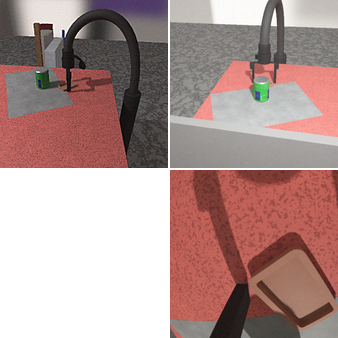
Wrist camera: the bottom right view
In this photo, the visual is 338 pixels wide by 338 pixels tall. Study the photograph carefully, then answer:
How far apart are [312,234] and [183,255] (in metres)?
0.149

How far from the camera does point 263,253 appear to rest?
116mm

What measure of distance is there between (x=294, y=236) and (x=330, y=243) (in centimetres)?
3.7

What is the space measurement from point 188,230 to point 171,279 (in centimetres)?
8.7

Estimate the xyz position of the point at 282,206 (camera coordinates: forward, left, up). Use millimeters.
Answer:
(99, -24, 43)

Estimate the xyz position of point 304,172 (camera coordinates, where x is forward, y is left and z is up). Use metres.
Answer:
(0.085, -0.042, 0.075)

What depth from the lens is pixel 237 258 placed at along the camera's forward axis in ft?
0.402

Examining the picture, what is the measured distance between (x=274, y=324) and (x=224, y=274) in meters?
0.094

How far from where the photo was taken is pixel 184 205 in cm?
11.7

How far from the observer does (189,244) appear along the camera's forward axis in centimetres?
12.9

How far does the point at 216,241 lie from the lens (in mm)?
121

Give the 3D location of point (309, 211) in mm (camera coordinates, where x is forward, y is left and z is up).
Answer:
(96, -49, 39)

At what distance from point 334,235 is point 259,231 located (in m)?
0.074

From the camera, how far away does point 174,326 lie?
20.9cm

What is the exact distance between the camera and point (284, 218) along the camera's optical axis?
0.336ft

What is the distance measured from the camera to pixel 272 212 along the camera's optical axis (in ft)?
0.337

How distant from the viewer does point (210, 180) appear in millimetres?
103
